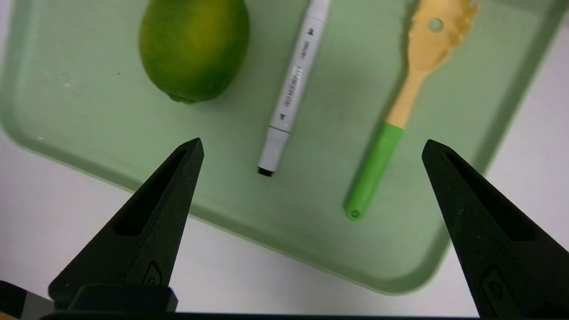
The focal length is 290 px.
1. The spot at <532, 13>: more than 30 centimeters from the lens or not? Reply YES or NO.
NO
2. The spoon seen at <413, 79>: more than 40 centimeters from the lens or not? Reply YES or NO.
NO
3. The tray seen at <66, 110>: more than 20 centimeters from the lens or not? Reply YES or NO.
YES
